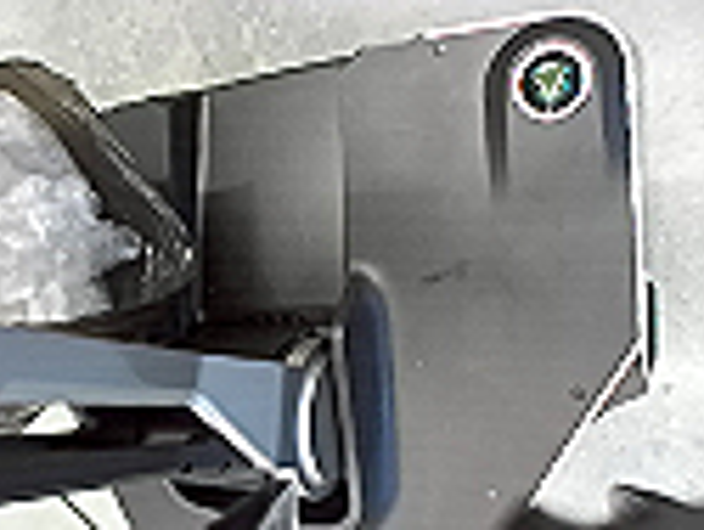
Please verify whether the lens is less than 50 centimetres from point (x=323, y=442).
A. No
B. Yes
B
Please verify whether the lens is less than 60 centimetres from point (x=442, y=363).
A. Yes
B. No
A
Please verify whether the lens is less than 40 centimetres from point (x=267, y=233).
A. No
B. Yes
A
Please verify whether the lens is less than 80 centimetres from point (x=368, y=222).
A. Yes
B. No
A
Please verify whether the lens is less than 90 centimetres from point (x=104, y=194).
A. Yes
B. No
A
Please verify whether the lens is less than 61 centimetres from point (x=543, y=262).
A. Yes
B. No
A
